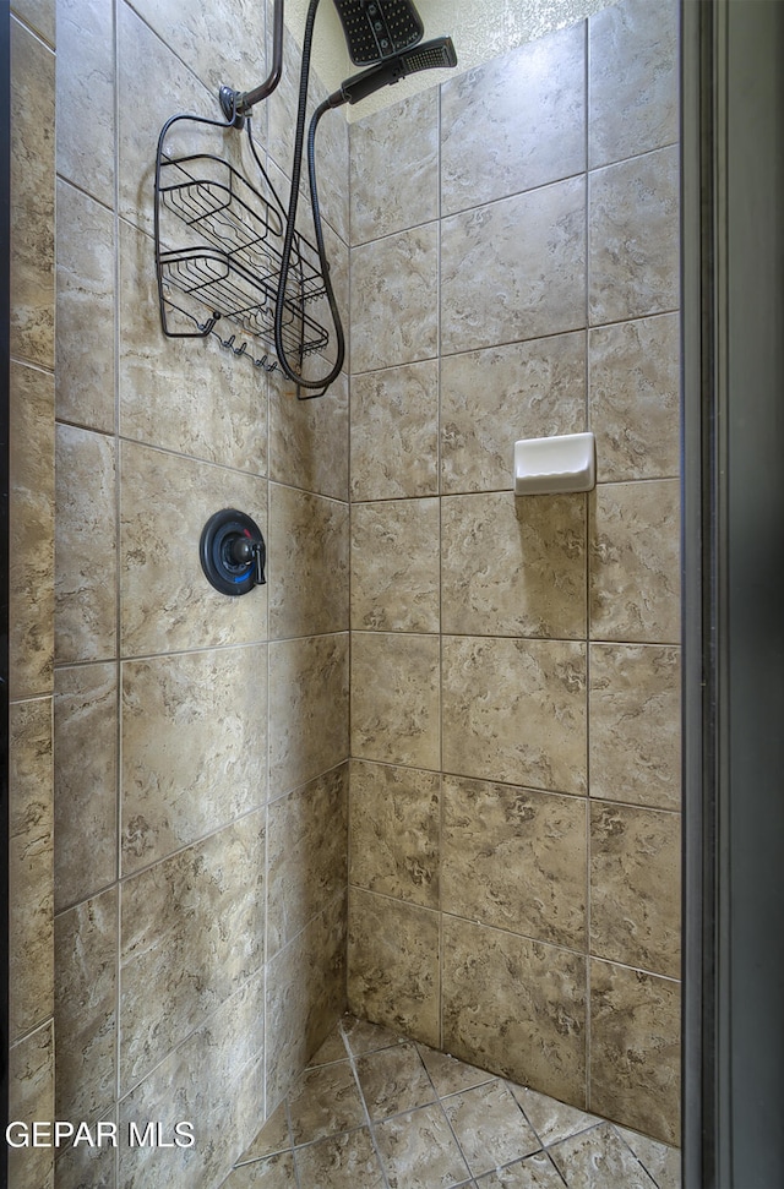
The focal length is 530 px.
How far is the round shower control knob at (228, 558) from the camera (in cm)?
98.6
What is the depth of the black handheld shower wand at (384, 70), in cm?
99.7
